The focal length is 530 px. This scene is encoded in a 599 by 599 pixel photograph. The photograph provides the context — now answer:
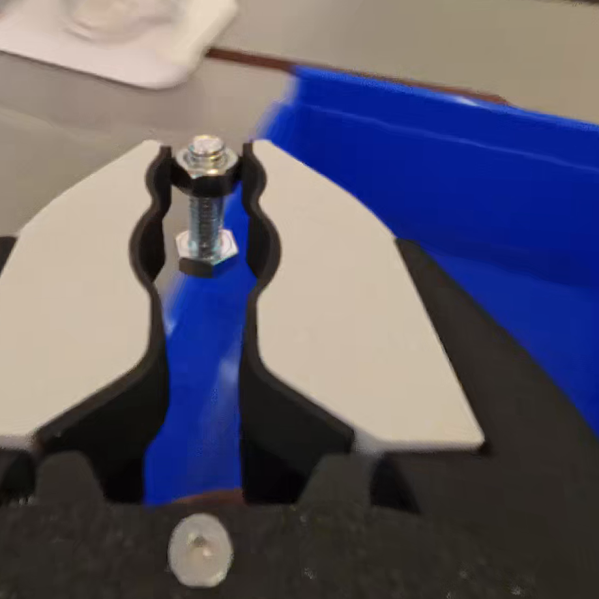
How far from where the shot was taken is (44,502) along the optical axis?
0.190 feet

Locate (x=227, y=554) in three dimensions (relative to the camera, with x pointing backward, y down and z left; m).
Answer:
(-0.056, 0.023, 0.008)

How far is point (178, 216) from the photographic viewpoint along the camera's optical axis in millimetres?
365

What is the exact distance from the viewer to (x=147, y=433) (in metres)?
0.080

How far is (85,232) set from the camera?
89 mm

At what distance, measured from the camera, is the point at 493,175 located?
1.068ft

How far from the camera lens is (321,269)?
9.0 centimetres

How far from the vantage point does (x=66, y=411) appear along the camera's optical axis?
0.215 feet

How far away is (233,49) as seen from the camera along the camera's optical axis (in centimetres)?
45.7

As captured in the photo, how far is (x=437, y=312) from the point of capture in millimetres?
87
